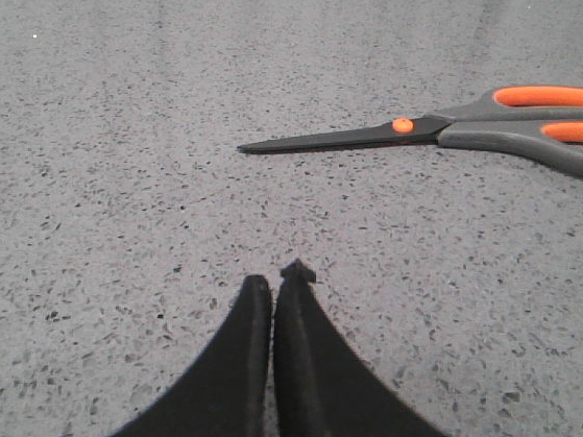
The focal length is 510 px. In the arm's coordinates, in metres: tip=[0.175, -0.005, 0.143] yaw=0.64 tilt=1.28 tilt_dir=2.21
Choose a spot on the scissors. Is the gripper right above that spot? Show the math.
Scissors: pixel (528, 121)
Going straight down, the gripper lands at: (268, 407)
Error right in the picture ≈ 0.127 m
Error up in the picture ≈ 0.144 m
Picture right, in the arm's axes = (cos(yaw), sin(yaw)) = (cos(0.64), sin(0.64)) = (0.802, 0.597)
Picture up, in the arm's axes = (-sin(yaw), cos(yaw)) = (-0.597, 0.802)
Move = error right × picture right + error up × picture up = 0.127 × (0.802, 0.597) + 0.144 × (-0.597, 0.802) = (0.016, 0.191) m
Target = tip + move = (0.175, -0.005) + (0.016, 0.191) = (0.191, 0.186) m
Length of the move = √(0.016² + 0.191²) = 0.192 m
Lined up (within 0.02 m)? 0.192 ≥ 0.02, so no
